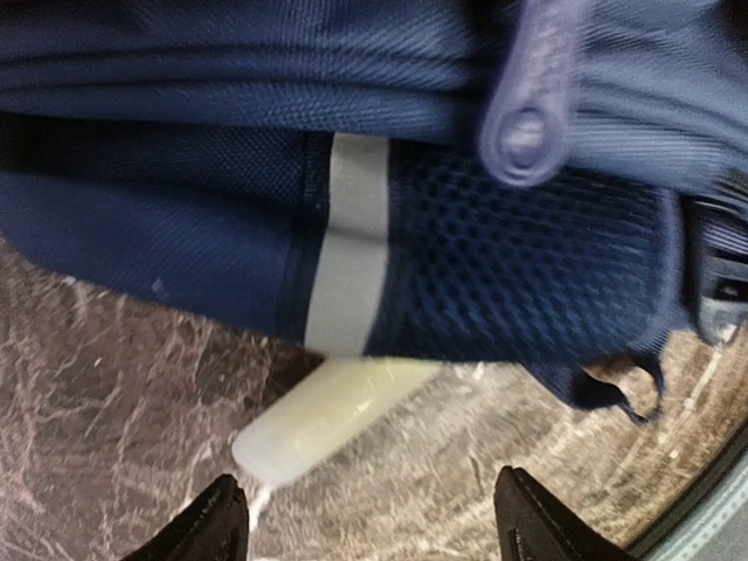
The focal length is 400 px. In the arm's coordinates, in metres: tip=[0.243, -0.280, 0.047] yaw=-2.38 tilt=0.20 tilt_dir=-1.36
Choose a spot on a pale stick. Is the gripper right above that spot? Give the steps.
Pale stick: at (329, 421)
Going straight down, the gripper lands at: (363, 438)
Error right in the image ≈ -0.010 m
Error up in the image ≈ 0.010 m
Image right, in the arm's axes = (cos(yaw), sin(yaw)) = (cos(-2.38), sin(-2.38)) = (-0.724, -0.690)
Image up, in the arm's axes = (-sin(yaw), cos(yaw)) = (0.690, -0.724)
Move = error right * image right + error up * image up = -0.010 * (-0.724, -0.690) + 0.010 * (0.690, -0.724) = (0.014, 0.000) m
Target = tip + move = (0.243, -0.280) + (0.014, 0.000) = (0.257, -0.280) m
Distance to move = sqrt(0.014^2 + 0.000^2) = 0.014 m
Lined up (within 0.02 m)? 0.014 < 0.02, so yes
